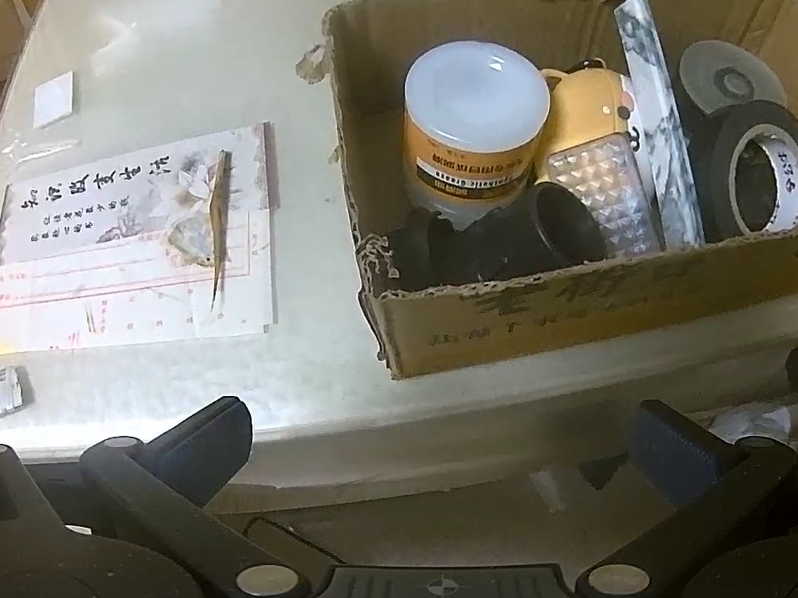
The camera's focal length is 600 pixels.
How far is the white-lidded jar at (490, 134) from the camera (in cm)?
21.0
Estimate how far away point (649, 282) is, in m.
0.185
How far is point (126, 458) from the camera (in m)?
0.087
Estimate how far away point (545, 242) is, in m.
0.181
